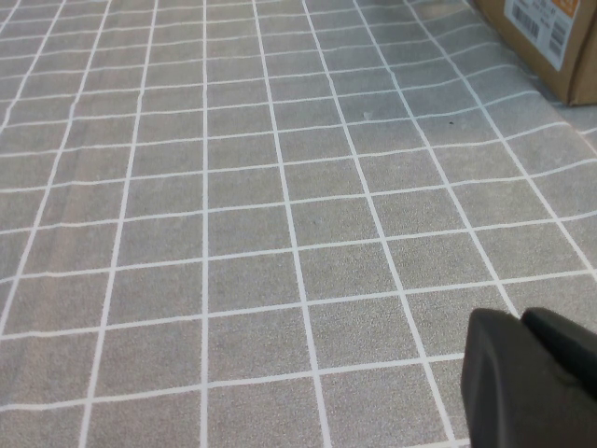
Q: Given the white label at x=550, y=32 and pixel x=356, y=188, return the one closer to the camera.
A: pixel x=356, y=188
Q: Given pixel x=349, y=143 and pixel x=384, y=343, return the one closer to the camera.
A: pixel x=384, y=343
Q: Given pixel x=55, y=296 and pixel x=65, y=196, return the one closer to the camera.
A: pixel x=55, y=296
